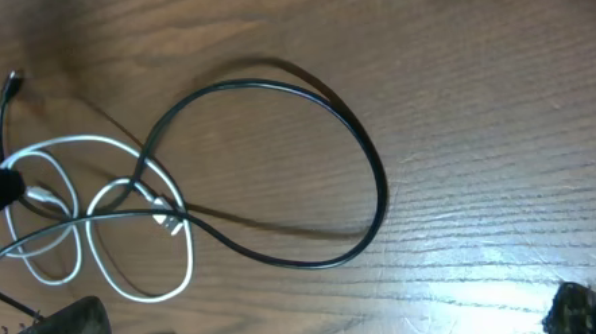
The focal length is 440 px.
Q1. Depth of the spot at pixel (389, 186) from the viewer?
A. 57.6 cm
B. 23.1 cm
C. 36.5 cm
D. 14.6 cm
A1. B

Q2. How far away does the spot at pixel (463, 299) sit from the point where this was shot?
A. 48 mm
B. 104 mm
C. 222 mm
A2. C

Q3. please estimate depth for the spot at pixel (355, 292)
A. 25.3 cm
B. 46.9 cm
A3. A

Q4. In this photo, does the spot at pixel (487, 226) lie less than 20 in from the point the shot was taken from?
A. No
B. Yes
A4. B

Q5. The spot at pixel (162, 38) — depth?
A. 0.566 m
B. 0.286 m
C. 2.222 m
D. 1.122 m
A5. B

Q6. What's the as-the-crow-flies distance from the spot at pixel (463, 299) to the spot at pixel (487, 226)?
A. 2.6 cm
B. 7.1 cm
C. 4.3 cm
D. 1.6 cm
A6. C

